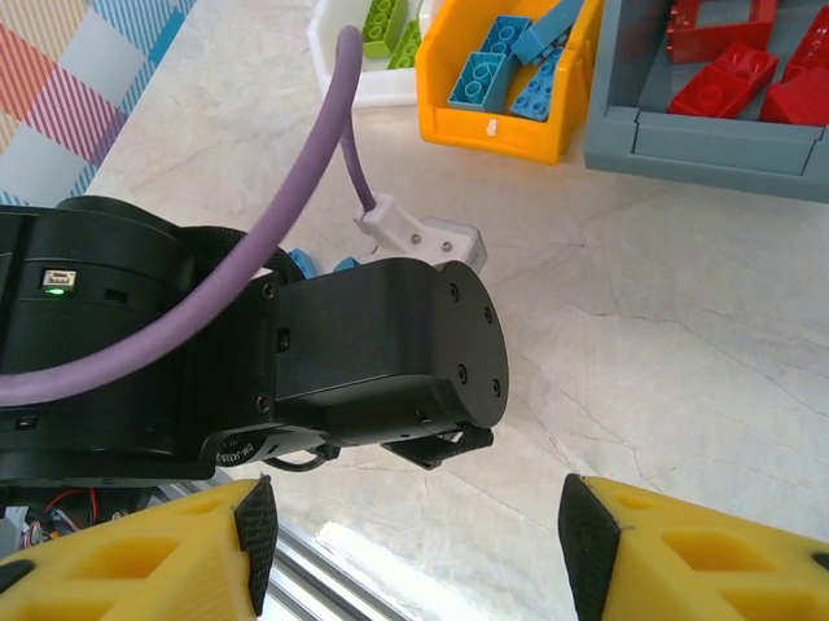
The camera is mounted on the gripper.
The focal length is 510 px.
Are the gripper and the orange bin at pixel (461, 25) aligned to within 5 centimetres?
No

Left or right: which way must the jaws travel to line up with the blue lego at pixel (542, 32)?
Right

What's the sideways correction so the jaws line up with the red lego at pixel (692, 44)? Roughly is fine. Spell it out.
Twenty centimetres to the right

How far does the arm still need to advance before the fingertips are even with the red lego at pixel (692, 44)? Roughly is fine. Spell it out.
Thirty-four centimetres

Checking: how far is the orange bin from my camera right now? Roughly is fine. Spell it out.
Forty centimetres

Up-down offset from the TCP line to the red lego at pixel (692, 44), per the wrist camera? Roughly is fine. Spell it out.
Nine centimetres up

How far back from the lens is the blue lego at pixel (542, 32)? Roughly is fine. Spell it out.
Thirty-eight centimetres

